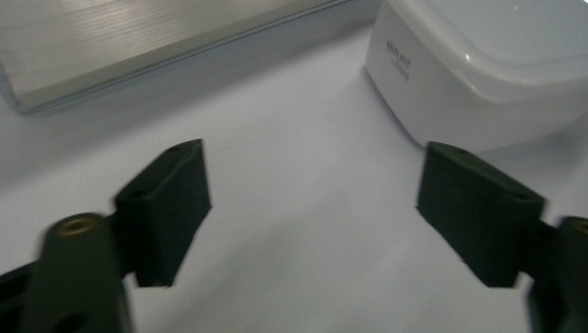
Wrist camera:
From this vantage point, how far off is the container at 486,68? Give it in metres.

Roughly 0.132 m.

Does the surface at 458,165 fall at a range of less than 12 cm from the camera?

Yes

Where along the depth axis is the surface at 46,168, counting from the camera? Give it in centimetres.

I'd estimate 15.5 cm.

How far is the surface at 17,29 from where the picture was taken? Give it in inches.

I'd say 7.6 in.

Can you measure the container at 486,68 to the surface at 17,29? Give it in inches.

Roughly 10.8 in in a straight line.

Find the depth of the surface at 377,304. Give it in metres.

That's 0.134 m.

